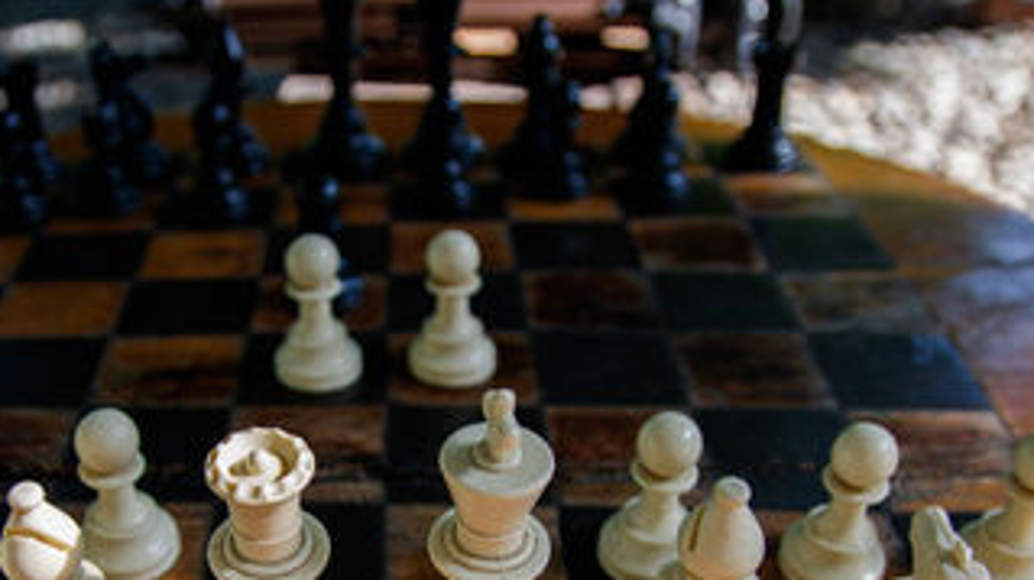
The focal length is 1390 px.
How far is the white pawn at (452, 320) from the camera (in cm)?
47.9
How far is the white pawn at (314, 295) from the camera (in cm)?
47.9
